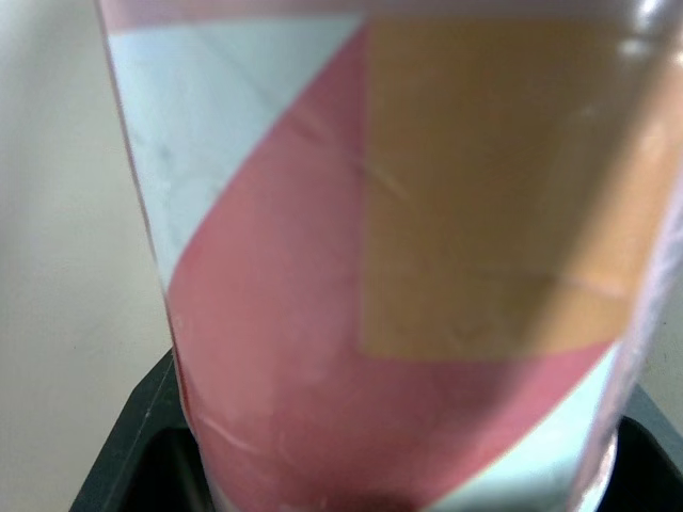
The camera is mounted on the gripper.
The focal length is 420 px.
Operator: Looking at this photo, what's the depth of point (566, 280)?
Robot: Approximately 5.8 cm.
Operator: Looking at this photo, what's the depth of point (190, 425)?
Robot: Approximately 6.6 cm.
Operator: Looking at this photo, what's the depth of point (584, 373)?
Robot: Approximately 6.3 cm.
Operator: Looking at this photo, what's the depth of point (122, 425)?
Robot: Approximately 6.4 cm.
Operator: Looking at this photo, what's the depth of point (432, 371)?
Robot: Approximately 5.0 cm.
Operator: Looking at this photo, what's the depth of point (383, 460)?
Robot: Approximately 5.3 cm.
